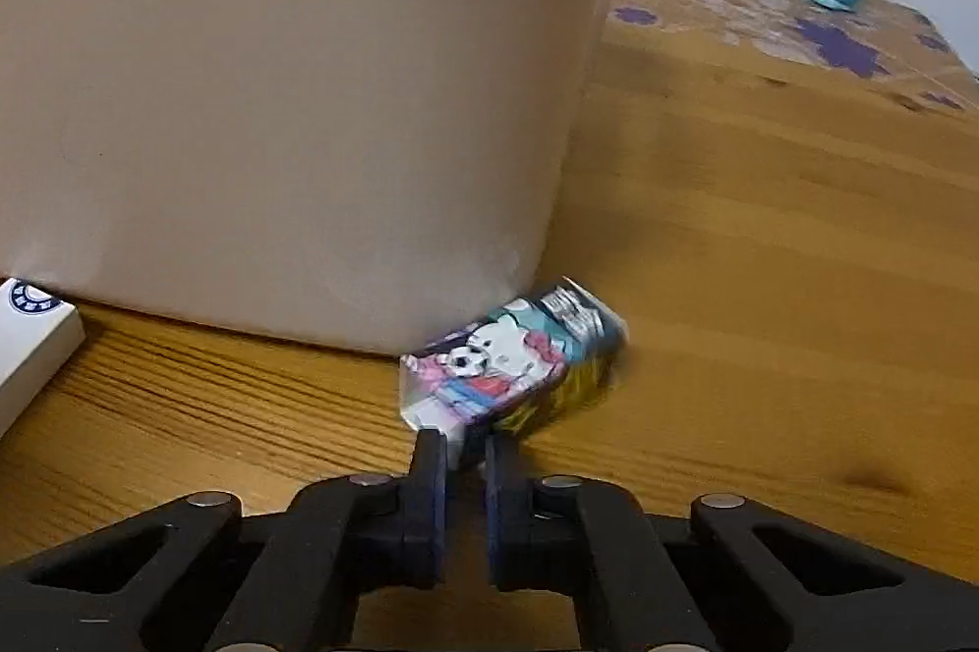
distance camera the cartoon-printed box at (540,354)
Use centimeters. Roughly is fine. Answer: 17 centimeters
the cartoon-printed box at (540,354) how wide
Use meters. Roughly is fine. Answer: 0.03 meters
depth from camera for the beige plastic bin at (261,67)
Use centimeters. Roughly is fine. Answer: 12 centimeters
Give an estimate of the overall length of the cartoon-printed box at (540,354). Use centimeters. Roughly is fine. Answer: 6 centimeters
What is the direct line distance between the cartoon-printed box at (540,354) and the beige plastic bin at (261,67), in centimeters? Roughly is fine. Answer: 9 centimeters
